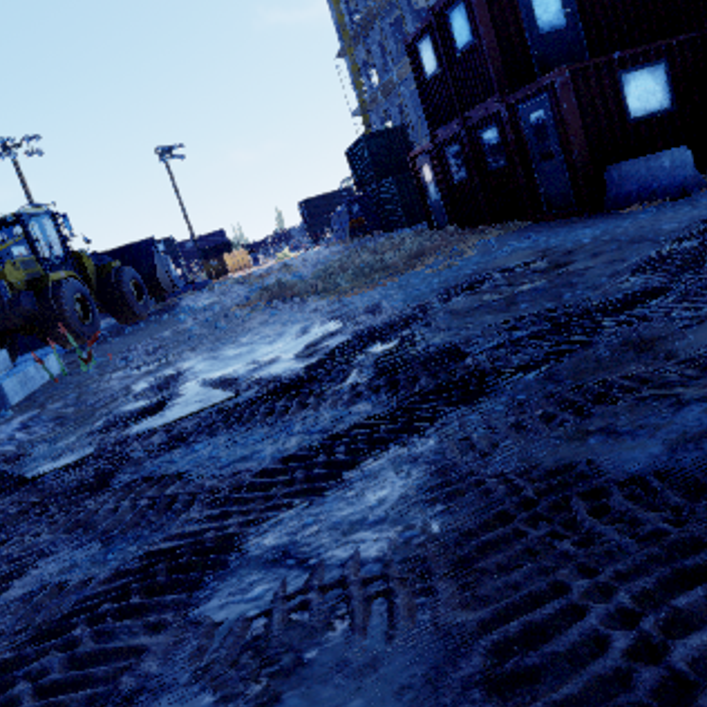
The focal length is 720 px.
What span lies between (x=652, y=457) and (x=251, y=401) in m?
4.22

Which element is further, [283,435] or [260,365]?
[260,365]

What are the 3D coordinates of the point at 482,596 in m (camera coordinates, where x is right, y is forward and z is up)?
(0.40, 2.12, -0.73)

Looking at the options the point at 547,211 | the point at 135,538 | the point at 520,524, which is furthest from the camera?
the point at 547,211

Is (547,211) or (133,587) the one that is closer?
(133,587)

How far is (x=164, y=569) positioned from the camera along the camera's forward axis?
3038 mm

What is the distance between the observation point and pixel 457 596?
7.12 ft

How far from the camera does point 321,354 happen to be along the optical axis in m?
7.47

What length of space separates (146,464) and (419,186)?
17.7 meters

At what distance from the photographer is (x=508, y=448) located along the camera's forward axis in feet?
10.9

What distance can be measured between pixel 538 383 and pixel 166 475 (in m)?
2.48

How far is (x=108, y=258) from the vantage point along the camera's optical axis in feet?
86.9

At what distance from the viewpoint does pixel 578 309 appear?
18.8ft

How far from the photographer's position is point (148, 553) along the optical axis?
3.40m

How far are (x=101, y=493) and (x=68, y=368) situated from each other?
11.1m

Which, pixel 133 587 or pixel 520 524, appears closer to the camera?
pixel 520 524

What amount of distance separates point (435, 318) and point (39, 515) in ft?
13.5

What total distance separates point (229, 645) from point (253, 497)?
4.20 ft

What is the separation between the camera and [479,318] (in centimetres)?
683

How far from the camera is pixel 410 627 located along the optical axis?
216cm

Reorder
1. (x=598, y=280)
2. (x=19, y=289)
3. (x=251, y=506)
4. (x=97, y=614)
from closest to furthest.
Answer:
(x=97, y=614) → (x=251, y=506) → (x=598, y=280) → (x=19, y=289)

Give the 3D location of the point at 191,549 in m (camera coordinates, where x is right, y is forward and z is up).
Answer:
(-0.69, 3.26, -0.86)

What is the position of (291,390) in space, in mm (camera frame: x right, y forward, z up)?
(-495, 6288, -324)
